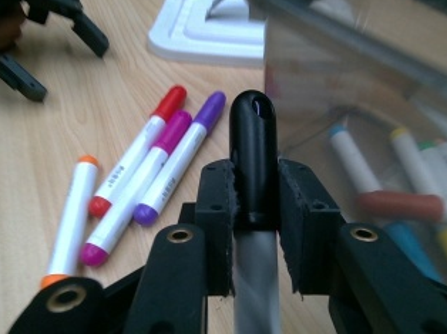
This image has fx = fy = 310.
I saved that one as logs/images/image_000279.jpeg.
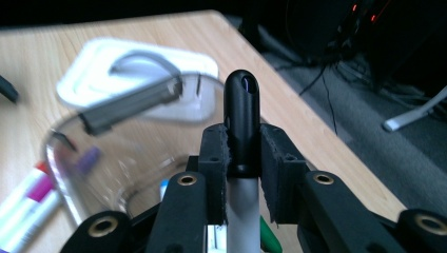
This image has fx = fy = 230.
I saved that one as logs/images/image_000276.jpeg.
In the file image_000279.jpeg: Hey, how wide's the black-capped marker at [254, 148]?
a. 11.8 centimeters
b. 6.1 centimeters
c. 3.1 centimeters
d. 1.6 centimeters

d.

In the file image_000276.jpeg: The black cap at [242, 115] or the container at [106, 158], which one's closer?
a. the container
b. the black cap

b.

